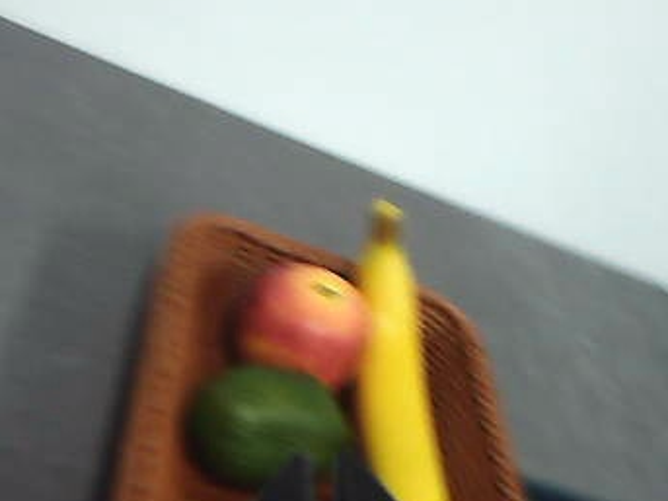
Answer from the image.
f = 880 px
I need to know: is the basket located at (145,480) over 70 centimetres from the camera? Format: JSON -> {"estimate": false}
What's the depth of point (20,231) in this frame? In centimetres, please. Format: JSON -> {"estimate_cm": 51.1}
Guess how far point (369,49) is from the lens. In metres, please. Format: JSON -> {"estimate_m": 0.734}
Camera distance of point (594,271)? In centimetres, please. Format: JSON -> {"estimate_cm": 85.4}
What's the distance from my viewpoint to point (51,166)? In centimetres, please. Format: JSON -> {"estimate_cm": 57.8}
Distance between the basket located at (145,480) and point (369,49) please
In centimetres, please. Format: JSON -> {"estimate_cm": 48.3}
